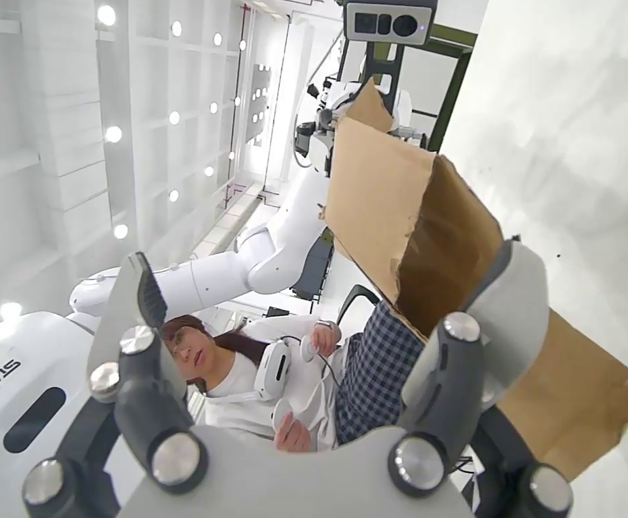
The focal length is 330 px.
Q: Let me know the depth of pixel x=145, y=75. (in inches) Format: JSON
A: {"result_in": 170}
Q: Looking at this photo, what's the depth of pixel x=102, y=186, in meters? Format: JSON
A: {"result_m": 4.40}
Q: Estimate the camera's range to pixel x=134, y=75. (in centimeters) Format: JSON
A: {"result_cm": 418}
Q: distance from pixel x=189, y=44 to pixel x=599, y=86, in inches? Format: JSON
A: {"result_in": 238}
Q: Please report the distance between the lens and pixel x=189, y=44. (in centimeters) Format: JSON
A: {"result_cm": 480}
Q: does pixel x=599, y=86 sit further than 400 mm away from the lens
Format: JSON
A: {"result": false}
